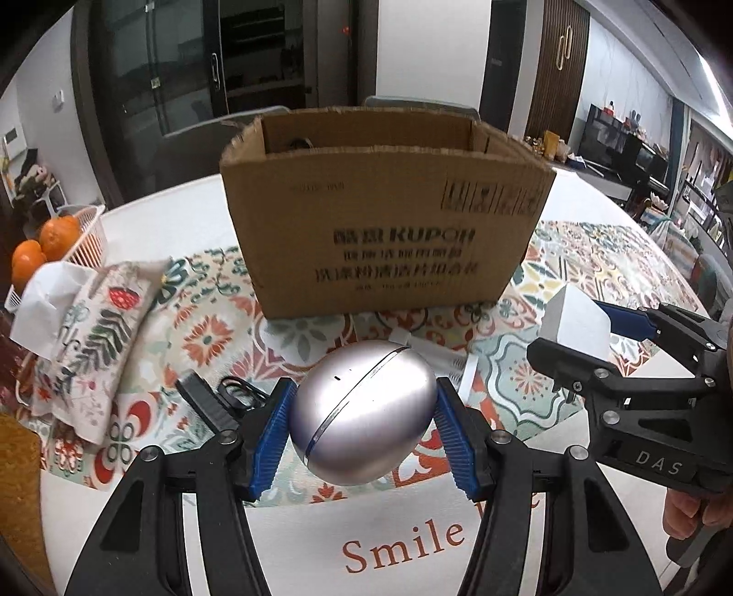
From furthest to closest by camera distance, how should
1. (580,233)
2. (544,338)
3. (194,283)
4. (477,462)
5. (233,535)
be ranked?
(580,233) > (194,283) > (544,338) > (477,462) > (233,535)

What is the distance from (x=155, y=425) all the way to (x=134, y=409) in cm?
3.3

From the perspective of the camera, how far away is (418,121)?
0.790 feet

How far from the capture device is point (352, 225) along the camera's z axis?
176 mm

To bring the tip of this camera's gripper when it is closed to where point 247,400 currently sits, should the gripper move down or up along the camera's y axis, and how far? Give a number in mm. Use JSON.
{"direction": "down", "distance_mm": 33}

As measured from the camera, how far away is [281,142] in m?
0.241

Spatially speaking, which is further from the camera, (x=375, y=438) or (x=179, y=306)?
(x=179, y=306)

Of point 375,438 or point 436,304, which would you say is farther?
point 436,304

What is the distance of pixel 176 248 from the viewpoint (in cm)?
32.5

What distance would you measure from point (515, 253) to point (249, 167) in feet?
0.688

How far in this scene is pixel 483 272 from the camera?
22.4 cm

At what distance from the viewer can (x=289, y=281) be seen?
0.210 metres

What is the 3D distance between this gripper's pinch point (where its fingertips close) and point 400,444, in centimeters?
4.1

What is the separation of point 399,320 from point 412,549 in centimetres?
18.8

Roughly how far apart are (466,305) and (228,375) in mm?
228

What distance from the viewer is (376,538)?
13.7 cm

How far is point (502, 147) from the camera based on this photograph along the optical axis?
8.25 inches

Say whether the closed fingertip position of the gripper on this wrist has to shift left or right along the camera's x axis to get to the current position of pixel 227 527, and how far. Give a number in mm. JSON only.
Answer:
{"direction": "left", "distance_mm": 30}

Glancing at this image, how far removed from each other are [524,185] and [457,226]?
0.059 metres

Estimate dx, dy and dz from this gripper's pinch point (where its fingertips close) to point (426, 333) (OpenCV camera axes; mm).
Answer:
(55, -15, 112)

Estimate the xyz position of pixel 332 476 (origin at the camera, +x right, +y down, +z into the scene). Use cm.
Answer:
(-1.1, 6.1, 9.2)

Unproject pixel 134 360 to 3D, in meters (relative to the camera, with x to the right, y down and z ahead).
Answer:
(-0.230, 0.049, 0.211)

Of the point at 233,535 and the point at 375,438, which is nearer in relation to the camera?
the point at 233,535

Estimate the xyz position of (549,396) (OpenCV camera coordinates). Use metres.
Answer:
(0.162, 0.074, 0.199)

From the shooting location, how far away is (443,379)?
0.372ft

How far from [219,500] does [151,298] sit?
0.292m

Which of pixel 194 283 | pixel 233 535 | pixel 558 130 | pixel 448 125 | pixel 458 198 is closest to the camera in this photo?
pixel 233 535
